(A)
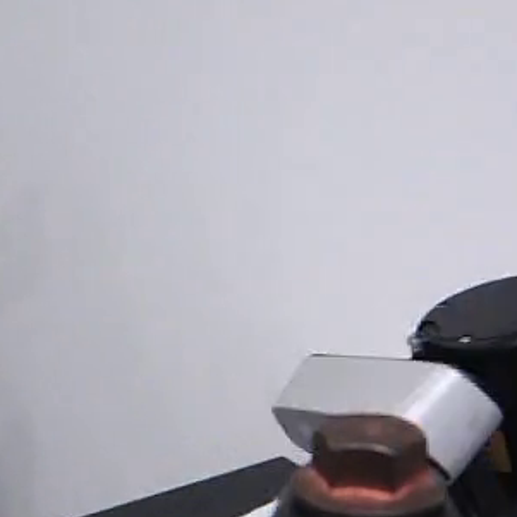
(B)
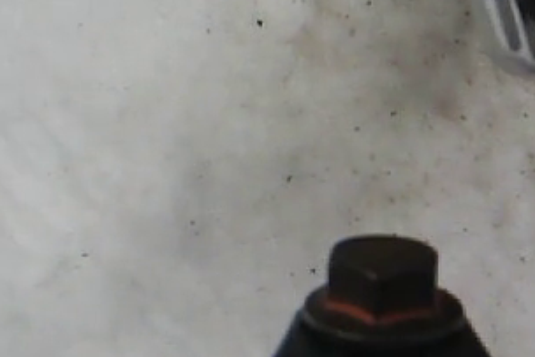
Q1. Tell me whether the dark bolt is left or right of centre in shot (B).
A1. Right.

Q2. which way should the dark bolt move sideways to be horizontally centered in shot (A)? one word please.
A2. Left.

